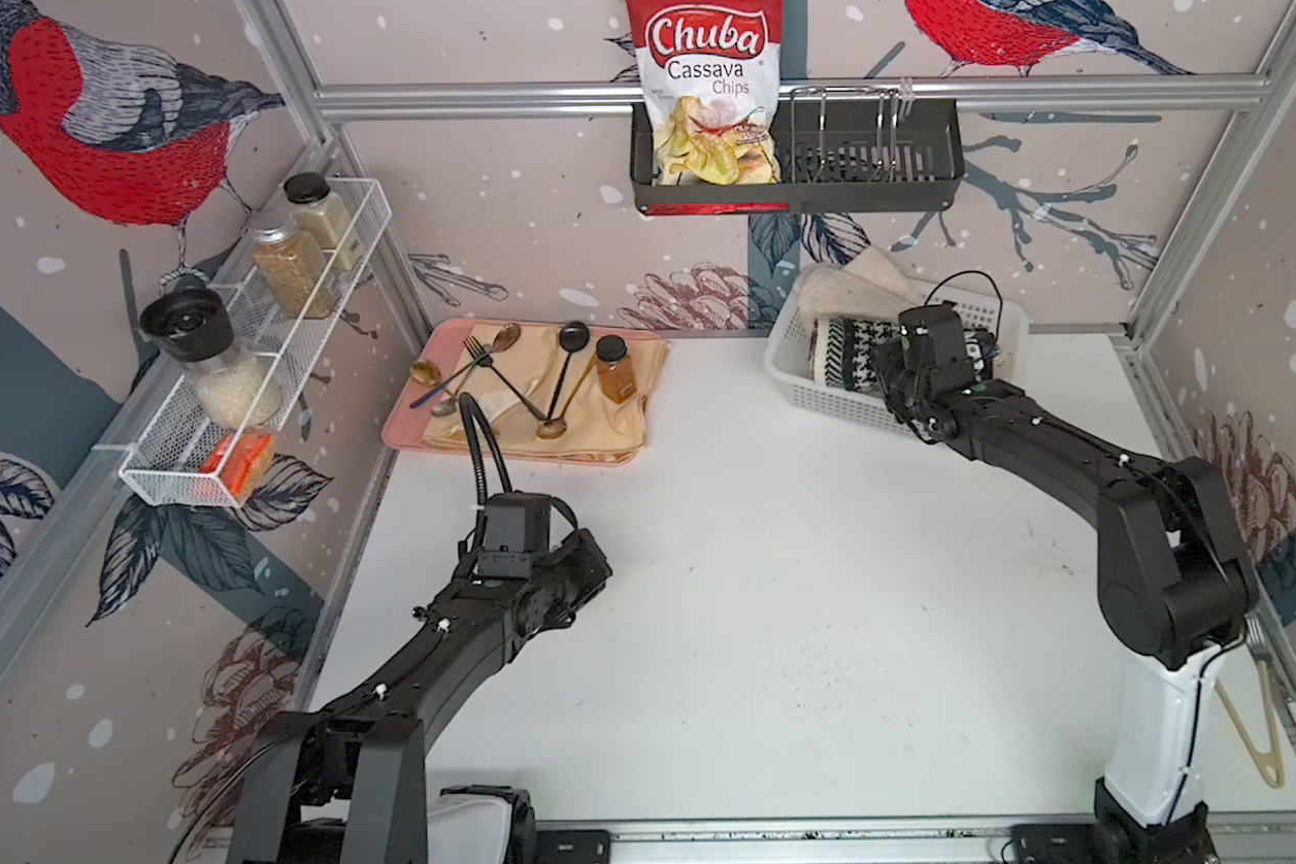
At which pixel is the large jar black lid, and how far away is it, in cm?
(192, 326), 64.7 cm
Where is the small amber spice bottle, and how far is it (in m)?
(617, 381), 1.099 m
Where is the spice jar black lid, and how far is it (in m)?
(317, 212), 0.817 m
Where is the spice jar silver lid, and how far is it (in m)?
(293, 266), 0.763 m
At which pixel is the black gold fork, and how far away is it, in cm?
(475, 351), 120.2 cm
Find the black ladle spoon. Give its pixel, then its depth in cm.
(574, 337), 121.6 cm
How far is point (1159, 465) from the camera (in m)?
0.569
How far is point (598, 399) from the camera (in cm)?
113.6
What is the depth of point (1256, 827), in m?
0.780
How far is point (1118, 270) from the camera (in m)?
1.224
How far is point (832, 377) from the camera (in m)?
0.991
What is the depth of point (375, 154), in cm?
103.2
